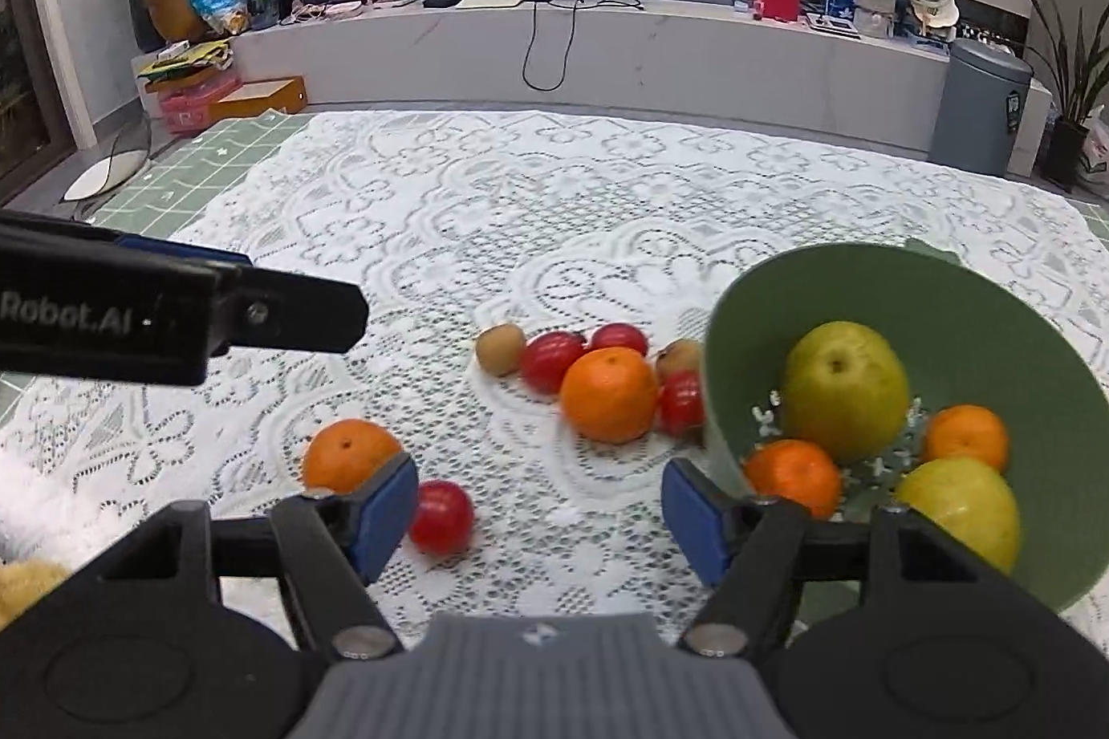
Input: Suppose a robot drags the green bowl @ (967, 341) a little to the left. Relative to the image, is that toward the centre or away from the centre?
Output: Toward the centre.
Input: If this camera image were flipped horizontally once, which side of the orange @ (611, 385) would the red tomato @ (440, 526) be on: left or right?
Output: Right.
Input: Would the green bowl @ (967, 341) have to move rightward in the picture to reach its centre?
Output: No.
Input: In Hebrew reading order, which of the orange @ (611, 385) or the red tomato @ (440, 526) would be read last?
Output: The red tomato.
